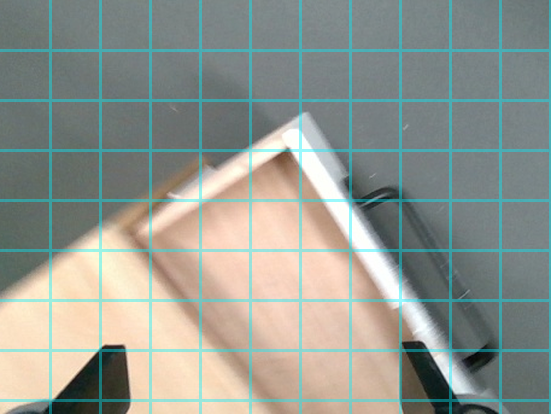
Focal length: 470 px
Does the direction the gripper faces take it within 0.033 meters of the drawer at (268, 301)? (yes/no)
No
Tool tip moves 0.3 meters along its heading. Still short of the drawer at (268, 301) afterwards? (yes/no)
No
